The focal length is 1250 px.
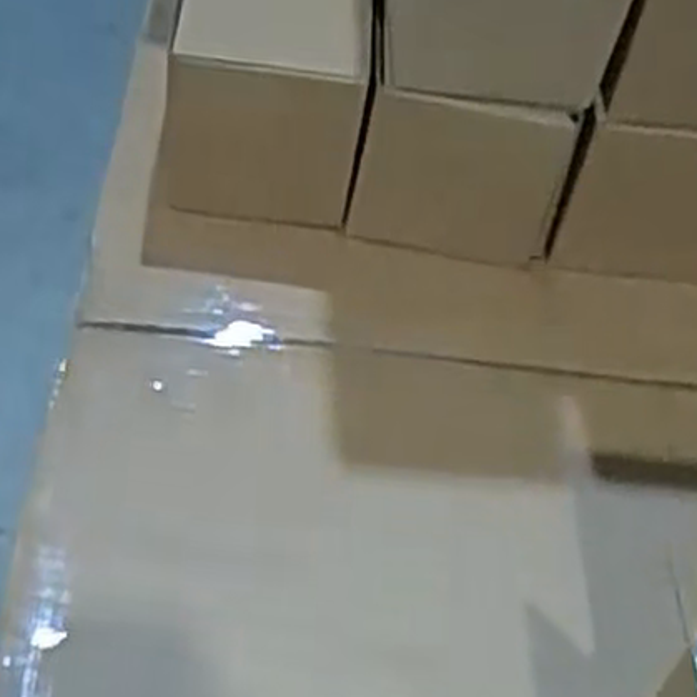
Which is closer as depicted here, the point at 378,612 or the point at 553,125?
the point at 378,612

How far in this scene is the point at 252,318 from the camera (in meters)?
0.577

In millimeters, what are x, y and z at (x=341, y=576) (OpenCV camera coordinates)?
(-3, 89, 507)

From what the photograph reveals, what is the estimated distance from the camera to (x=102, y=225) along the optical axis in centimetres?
58.6

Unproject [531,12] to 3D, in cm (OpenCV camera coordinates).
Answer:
(7.8, -14.2, 52.3)

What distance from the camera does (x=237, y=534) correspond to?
20.06 inches

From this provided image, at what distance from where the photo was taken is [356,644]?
0.490 metres

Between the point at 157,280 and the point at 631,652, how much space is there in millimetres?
259

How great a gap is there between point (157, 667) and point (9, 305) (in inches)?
46.45

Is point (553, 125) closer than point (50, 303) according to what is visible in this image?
Yes

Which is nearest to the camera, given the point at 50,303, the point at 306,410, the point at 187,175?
the point at 306,410

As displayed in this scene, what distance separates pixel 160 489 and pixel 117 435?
1.28 inches

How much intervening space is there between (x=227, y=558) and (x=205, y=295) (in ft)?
0.438

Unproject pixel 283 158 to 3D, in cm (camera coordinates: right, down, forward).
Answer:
(-3.1, -9.1, 59.6)

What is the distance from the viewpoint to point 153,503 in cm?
50.7

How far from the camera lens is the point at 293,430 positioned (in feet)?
1.785

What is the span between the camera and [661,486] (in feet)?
1.808

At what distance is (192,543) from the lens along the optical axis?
1.651 ft

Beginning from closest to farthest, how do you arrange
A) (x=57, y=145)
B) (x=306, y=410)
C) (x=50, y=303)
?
(x=306, y=410)
(x=50, y=303)
(x=57, y=145)

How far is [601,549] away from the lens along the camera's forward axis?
20.89 inches

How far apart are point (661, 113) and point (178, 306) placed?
9.28 inches

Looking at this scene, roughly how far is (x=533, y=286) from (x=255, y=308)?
143mm

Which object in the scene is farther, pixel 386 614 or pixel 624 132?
pixel 624 132
